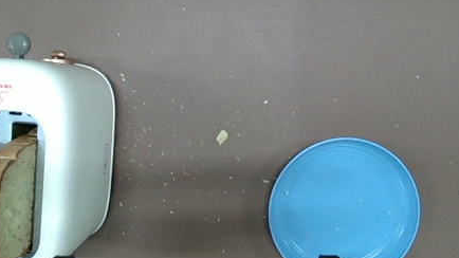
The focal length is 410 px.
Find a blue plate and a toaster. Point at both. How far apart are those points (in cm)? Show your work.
Blue plate: pixel (344, 199), depth ≈ 54.9 cm
Toaster: pixel (55, 94), depth ≈ 39.3 cm
Difference across the image ≈ 35.0 cm
Depth difference = 54.9 - 39.3 = 15.6 cm
Distance = √(difference across the image² + depth difference²) = √(35.0² + 15.6²) = 38.3 cm
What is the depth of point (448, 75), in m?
0.544
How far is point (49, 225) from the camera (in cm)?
39.5
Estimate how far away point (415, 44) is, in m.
0.543
